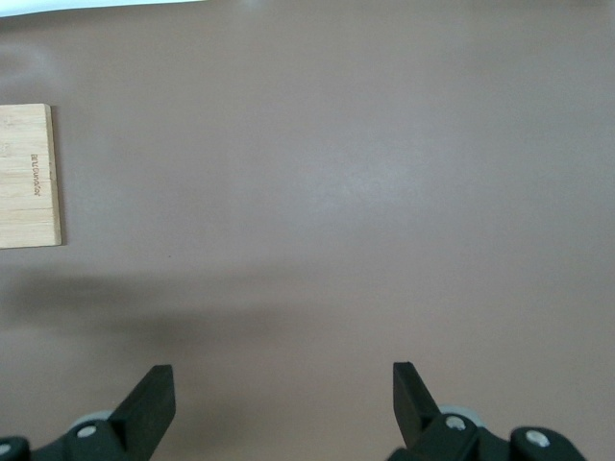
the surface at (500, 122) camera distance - 0.631 m
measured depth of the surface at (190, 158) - 0.636 m
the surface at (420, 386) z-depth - 0.132 m
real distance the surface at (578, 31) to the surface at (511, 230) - 0.353 m
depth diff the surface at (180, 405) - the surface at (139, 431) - 0.534 m
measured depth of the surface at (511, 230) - 0.640 m
